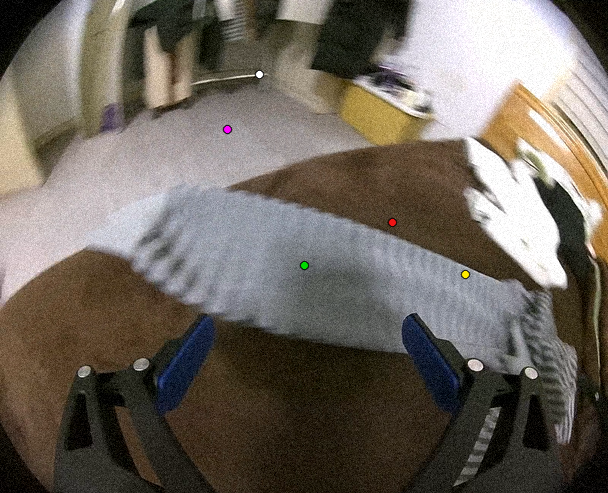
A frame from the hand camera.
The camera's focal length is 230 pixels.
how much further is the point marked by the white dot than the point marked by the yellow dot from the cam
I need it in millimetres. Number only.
1148
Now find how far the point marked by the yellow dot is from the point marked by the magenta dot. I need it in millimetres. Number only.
1310
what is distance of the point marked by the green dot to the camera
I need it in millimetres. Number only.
207
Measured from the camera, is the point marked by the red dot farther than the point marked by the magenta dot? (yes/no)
No.
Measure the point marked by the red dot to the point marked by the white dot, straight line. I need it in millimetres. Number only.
1809
